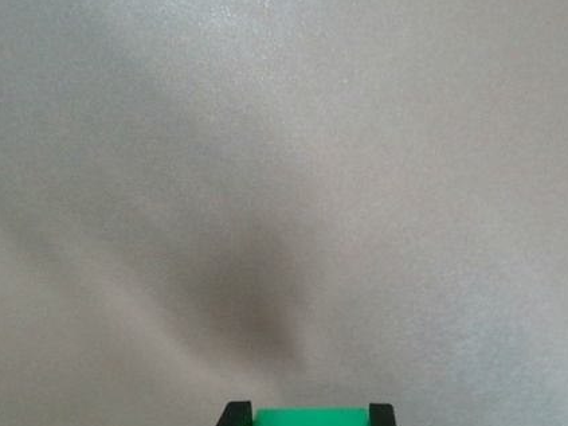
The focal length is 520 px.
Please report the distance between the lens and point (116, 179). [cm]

21 cm

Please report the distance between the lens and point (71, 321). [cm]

22 cm

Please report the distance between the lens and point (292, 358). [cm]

21 cm

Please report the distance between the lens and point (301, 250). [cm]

21 cm

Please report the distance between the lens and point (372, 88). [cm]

20 cm

